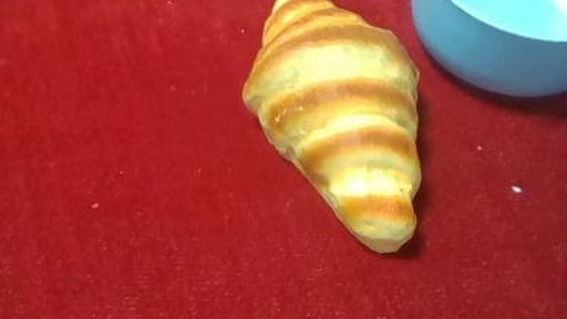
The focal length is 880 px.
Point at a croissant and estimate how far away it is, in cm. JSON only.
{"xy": [332, 82], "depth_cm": 38.1}
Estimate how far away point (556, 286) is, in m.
0.375
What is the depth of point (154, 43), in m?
0.446
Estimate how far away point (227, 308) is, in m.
0.366
